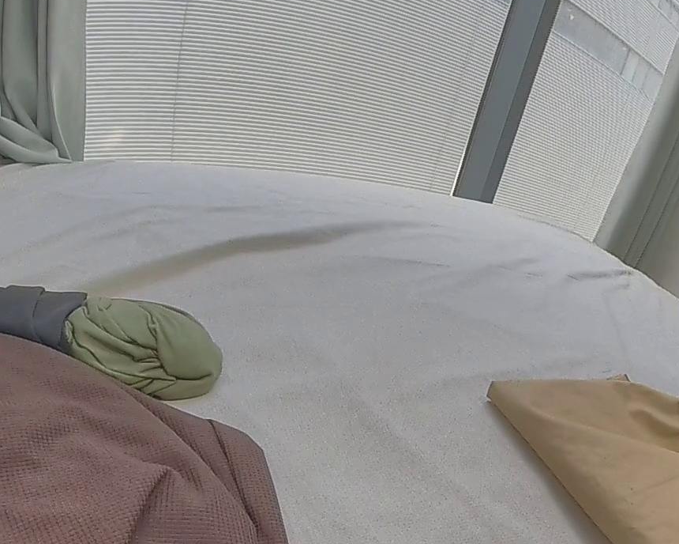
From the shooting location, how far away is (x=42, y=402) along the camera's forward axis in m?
0.210

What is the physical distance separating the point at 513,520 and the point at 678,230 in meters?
2.148

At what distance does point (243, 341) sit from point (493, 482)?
0.251m

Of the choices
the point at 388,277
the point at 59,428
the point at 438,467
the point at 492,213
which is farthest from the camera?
the point at 492,213

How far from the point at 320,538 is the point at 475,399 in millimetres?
210

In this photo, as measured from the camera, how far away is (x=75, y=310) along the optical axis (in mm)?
307

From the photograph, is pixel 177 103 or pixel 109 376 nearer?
pixel 109 376

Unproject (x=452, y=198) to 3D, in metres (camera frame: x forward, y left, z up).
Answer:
(1.416, -0.377, 0.265)

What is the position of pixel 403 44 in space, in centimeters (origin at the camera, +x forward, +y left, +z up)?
(132.5, -18.2, 75.3)

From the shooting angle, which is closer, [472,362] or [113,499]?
[113,499]

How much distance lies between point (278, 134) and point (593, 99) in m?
1.229

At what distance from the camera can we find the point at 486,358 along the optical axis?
42.3 cm

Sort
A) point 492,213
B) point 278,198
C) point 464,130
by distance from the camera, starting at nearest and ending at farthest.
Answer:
point 278,198 → point 492,213 → point 464,130

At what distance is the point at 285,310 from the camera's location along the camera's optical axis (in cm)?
44.3

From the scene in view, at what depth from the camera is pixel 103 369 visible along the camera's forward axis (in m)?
0.276

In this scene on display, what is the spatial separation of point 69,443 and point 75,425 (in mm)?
18

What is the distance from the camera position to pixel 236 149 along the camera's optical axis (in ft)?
4.213

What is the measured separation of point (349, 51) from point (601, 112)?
1.052 m

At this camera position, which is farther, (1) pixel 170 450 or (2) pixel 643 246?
(2) pixel 643 246

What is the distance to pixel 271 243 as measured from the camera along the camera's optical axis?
608 mm

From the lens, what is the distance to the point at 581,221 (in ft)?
5.696

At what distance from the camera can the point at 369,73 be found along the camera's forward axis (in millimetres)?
1334

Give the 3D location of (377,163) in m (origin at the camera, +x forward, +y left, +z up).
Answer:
(1.463, -0.126, 0.380)
